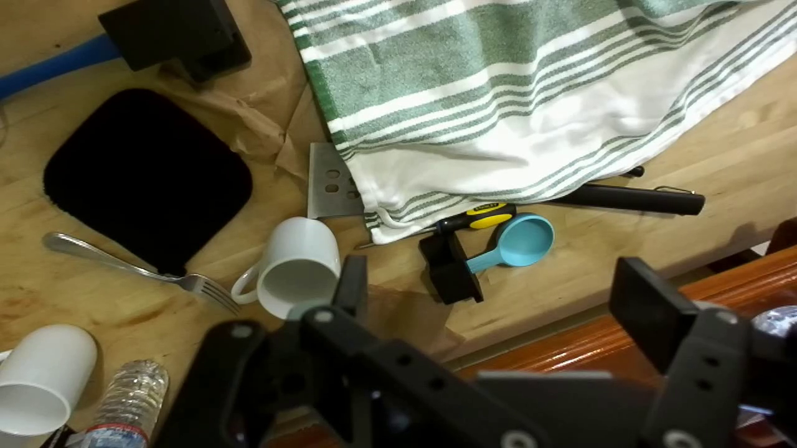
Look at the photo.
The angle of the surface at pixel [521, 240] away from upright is 87°.
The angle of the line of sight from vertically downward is 33°.
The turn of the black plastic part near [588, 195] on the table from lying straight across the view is 6°.
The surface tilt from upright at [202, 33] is 87°.
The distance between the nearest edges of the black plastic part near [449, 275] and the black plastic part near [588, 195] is 123mm.
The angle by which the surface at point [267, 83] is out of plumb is 79°.
